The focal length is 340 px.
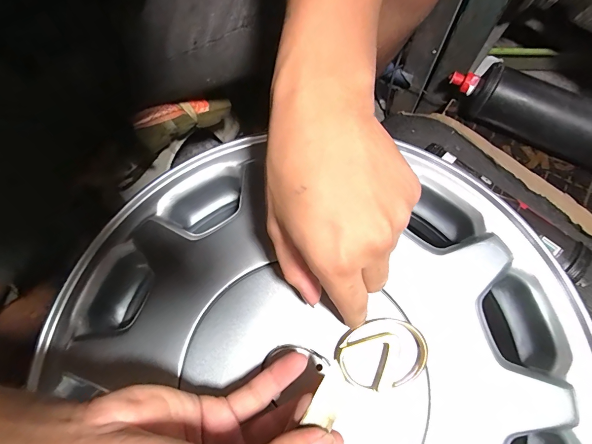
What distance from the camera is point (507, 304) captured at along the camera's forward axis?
0.29 meters

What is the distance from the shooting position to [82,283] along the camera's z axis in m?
0.30

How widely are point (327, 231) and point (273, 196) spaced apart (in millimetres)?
42

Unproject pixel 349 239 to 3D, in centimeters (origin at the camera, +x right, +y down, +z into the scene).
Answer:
(2.7, 0.9, 16.9)

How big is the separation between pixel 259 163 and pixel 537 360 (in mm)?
291

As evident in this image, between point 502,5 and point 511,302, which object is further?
point 502,5

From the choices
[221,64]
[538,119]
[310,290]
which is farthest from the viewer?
[538,119]

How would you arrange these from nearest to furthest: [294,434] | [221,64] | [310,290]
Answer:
1. [294,434]
2. [310,290]
3. [221,64]

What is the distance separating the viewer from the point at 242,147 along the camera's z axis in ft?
1.06

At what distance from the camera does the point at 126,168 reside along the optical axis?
0.52 m

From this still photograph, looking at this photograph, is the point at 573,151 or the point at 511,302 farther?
the point at 573,151

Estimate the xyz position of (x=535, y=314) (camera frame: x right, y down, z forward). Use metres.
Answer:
(0.192, 0.074, 0.266)

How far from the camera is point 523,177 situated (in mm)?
485

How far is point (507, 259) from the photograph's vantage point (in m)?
0.27

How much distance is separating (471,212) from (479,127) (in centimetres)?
31.9

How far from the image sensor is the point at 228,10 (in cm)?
32.5

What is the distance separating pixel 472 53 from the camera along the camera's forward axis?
1.556 ft

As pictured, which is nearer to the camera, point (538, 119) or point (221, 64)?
point (221, 64)

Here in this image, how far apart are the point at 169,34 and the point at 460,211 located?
33.8 centimetres

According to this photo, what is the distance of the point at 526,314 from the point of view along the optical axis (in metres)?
0.27

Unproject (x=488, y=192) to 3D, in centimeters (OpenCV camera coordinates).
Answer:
(16.2, -2.5, 28.0)

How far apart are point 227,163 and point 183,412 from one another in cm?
20.7

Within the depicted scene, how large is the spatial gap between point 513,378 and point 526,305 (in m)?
0.07
